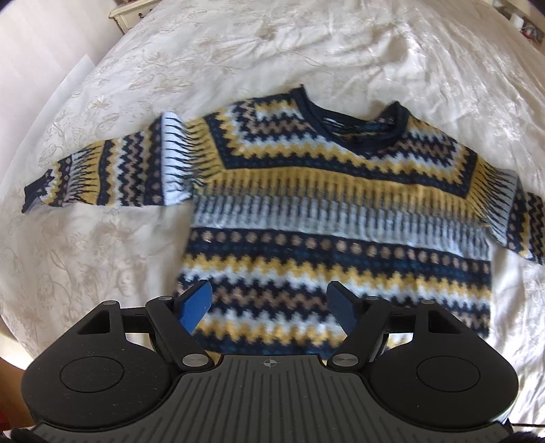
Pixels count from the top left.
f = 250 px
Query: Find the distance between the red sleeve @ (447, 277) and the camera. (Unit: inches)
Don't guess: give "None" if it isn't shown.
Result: None
Query: Locate the small knitted sweater and estimate the distance from the camera (inches). Don't guess: give "None" if it isn't shown.
Result: (334, 211), 11.2 inches
Query: is there a white bedspread here
Return a boolean.
Result: true
